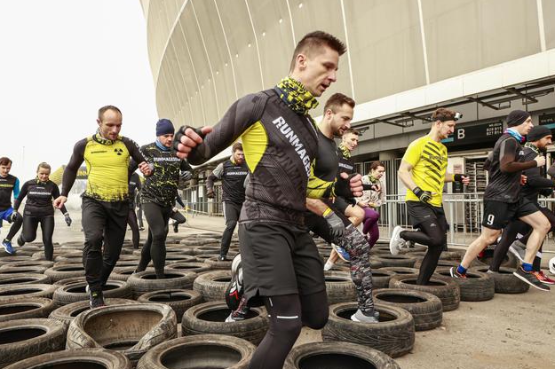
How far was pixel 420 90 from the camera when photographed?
40.9 feet

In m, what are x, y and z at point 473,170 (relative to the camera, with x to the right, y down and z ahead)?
(7.18, -0.50, 14.29)

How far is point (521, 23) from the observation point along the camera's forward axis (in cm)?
1002

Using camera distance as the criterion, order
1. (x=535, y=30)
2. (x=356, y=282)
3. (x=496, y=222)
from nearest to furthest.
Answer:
(x=356, y=282)
(x=496, y=222)
(x=535, y=30)

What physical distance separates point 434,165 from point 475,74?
783 cm

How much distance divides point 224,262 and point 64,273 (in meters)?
2.40

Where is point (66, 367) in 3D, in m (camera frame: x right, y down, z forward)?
(-1.32, 1.15, 2.44)

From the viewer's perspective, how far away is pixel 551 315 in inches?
167

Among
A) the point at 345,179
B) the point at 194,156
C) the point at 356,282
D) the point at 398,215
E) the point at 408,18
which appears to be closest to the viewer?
the point at 194,156

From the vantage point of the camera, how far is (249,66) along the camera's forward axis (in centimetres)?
2183

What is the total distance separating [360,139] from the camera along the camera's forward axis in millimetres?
17060

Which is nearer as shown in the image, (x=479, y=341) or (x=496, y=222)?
(x=479, y=341)

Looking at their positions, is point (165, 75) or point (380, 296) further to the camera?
point (165, 75)

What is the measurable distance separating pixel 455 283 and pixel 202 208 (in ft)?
112

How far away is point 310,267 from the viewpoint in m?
2.15

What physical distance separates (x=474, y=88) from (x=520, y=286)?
7328 millimetres

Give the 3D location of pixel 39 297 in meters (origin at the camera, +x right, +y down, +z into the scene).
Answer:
(-2.61, 1.24, 4.28)

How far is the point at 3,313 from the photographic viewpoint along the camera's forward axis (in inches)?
158

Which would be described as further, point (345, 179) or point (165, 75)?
point (165, 75)

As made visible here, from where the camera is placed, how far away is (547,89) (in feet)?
33.5

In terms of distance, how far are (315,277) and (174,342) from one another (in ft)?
3.96

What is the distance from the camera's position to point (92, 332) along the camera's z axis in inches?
126

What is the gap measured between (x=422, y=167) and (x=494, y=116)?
9.32m
